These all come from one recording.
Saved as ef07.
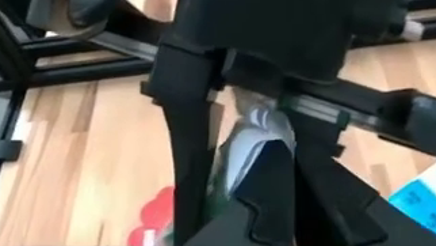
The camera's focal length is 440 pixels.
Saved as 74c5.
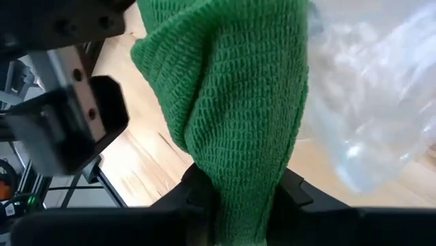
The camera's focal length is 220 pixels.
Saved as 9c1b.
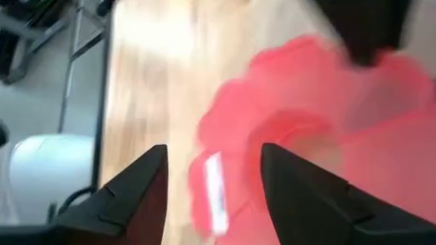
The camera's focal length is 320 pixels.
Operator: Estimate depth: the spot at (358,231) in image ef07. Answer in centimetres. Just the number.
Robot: 6.5
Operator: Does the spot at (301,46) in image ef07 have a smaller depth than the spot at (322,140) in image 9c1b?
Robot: Yep
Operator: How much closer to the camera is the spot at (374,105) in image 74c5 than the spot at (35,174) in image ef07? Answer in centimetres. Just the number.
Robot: 32.6
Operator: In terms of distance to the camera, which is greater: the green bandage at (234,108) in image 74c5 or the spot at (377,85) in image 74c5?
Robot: spot at (377,85) in image 74c5
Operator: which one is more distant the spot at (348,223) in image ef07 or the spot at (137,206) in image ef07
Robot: spot at (137,206) in image ef07
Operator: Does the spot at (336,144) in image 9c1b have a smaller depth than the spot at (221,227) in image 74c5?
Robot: Nope
